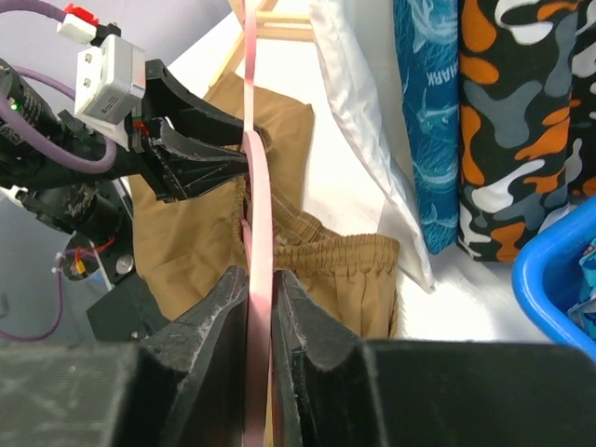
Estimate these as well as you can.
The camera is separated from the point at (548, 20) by 21 cm.
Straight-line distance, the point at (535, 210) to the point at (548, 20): 15 cm.
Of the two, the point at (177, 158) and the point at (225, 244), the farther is the point at (225, 244).
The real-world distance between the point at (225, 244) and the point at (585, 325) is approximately 34 cm.
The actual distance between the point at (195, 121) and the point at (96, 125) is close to 9 cm.
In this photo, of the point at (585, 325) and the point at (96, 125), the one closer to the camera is the point at (96, 125).
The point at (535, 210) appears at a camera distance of 32 cm.
